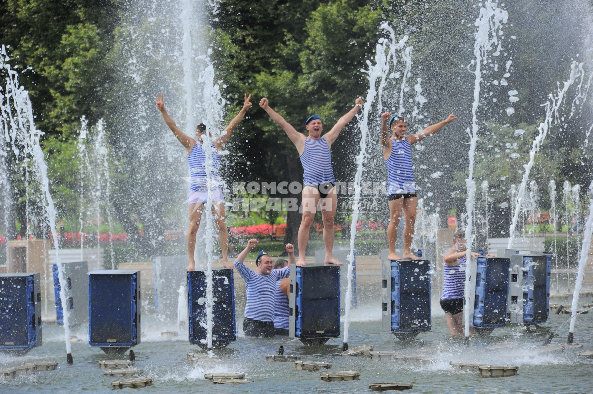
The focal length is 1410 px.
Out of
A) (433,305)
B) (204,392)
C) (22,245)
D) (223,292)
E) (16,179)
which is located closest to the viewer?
(204,392)

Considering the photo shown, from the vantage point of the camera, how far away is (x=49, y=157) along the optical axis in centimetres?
4119

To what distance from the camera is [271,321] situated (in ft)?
55.3

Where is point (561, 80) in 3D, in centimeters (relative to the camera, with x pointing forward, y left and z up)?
(3666, -690, 304)

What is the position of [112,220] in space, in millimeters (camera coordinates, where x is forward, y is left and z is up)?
(67437, 8821, -1141)

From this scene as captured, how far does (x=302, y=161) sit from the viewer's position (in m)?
16.3

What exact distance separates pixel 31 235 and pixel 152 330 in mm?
27713

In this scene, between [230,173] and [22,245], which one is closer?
[22,245]

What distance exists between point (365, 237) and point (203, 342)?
45826mm

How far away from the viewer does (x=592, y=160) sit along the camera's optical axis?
39469mm

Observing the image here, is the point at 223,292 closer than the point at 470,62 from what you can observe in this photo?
Yes

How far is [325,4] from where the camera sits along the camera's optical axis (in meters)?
38.5

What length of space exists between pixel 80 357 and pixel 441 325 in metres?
5.49

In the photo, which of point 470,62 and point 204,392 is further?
point 470,62

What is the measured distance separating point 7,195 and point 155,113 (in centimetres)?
950

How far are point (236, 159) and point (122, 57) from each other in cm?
555

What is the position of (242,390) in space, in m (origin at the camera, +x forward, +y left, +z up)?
(11.60, 0.45, -1.60)

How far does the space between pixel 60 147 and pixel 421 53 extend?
437 inches

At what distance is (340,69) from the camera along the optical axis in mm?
36469

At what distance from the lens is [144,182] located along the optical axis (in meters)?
40.7

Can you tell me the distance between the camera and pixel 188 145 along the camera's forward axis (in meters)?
16.9

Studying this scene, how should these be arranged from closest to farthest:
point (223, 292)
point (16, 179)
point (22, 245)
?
point (223, 292) → point (22, 245) → point (16, 179)

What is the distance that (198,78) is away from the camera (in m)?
33.4
